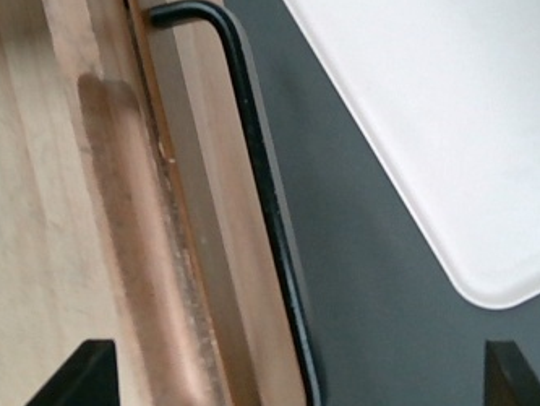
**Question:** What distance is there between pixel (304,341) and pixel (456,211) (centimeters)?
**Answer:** 27.9 cm

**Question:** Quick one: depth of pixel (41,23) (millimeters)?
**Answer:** 294 mm

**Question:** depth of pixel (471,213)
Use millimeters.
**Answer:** 465 mm

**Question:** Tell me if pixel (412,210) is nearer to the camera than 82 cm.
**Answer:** yep

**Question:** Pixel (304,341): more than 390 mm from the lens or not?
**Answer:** nope

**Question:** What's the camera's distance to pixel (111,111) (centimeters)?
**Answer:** 20.8 cm

